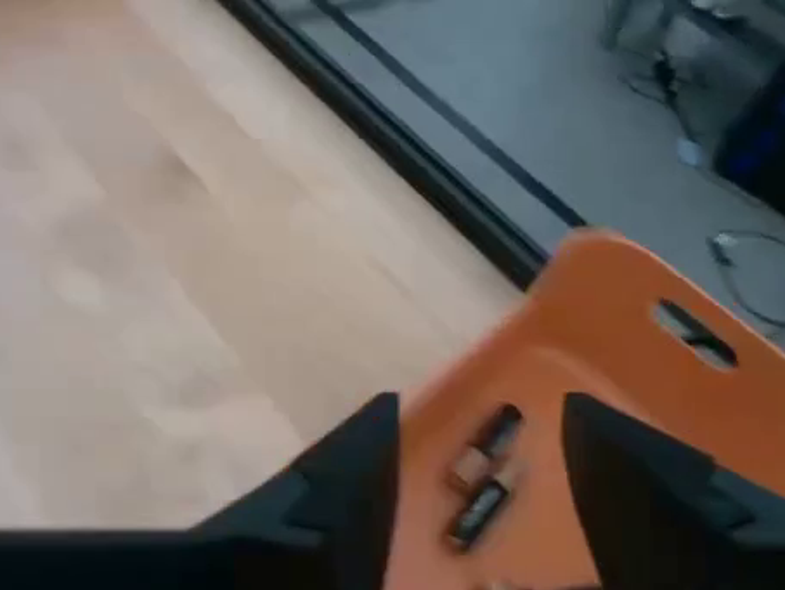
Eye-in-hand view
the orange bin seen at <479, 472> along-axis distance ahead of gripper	11.7 centimetres.
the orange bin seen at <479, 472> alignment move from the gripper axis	1.1 centimetres to the right, 9.9 centimetres down.
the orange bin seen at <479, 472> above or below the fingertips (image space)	Below.
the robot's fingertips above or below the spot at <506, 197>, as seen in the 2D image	Below.
